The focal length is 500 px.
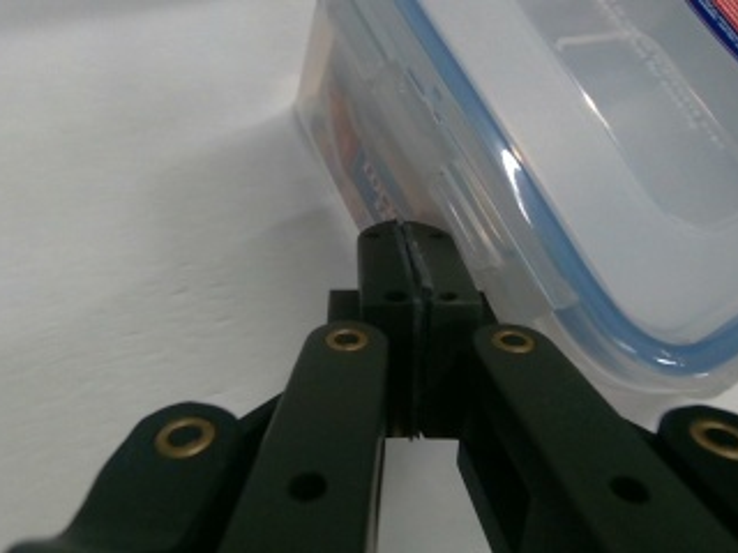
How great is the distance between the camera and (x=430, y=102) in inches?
3.80

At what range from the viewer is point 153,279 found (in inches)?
4.93

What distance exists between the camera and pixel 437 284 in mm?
87

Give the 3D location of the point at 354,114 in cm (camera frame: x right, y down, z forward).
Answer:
(-0.3, -3.7, 11.3)

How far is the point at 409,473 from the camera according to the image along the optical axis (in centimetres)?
12.5

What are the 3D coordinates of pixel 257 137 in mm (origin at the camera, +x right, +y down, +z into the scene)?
(-34, -42, 151)

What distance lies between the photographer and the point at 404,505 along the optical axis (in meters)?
0.122

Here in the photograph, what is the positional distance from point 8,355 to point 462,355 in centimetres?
9.9

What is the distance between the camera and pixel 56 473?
0.340 feet

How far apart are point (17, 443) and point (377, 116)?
4.01 inches

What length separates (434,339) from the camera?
0.083m

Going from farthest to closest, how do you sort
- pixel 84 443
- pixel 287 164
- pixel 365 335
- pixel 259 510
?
pixel 287 164 > pixel 84 443 > pixel 365 335 > pixel 259 510

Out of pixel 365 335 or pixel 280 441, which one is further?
pixel 365 335

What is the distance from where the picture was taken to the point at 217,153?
145 mm

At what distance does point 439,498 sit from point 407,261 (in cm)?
6.6

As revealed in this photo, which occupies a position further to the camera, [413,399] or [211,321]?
[211,321]

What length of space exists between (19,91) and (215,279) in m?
0.075
